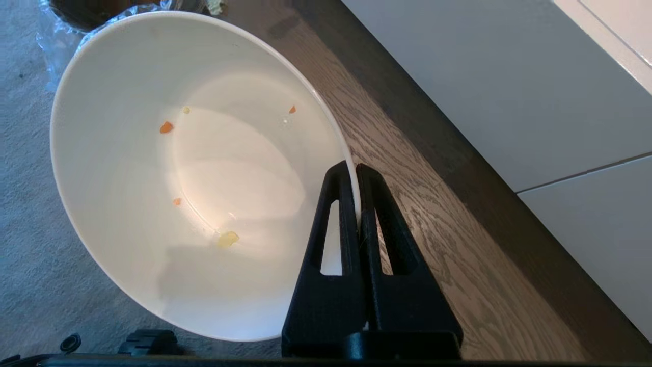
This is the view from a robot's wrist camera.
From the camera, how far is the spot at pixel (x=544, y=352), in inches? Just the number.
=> 24.9
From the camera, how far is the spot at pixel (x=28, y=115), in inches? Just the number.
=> 29.3
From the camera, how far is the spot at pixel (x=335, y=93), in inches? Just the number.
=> 29.2
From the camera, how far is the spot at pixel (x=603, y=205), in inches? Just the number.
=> 16.5
